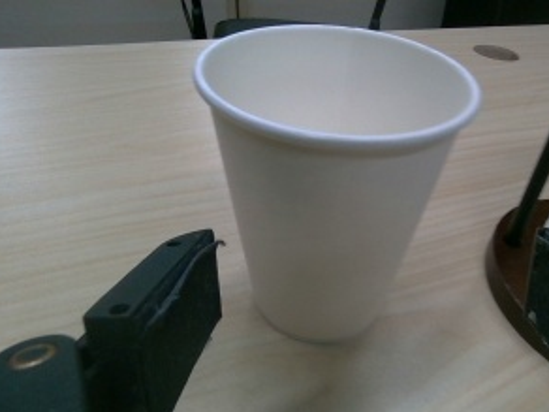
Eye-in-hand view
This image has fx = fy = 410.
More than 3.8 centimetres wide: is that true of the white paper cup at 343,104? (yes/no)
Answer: yes
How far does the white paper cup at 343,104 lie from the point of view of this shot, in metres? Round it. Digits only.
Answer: 0.15
